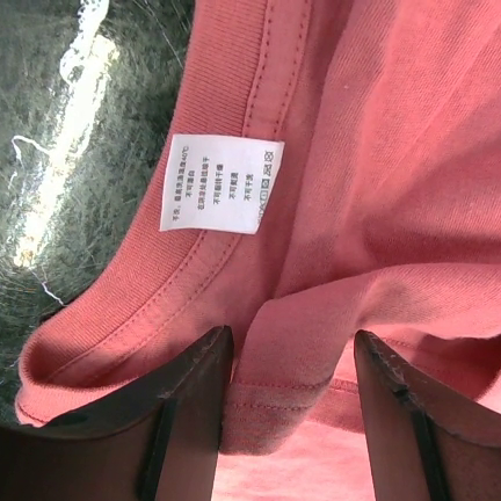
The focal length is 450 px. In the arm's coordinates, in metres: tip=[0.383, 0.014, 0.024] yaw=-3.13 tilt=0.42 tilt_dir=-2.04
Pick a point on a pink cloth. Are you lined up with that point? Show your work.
Pink cloth: pixel (467, 205)
Going straight down, the gripper lands at: (292, 341)
Error right in the image ≈ 0.049 m
Error up in the image ≈ 0.047 m
Image right, in the arm's axes = (cos(yaw), sin(yaw)) = (cos(-3.13), sin(-3.13)) = (-1.000, -0.012)
Image up, in the arm's axes = (-sin(yaw), cos(yaw)) = (0.012, -1.000)
Move = error right × image right + error up × image up = 0.049 × (-1.000, -0.012) + 0.047 × (0.012, -1.000) = (-0.048, -0.048) m
New position = tip + move = (0.383, 0.014) + (-0.048, -0.048) = (0.335, -0.034) m
Distance to move = √((-0.048)² + (-0.048)²) = 0.068 m
Lined up (within 0.02 m)? 0.068 ≥ 0.02, so no
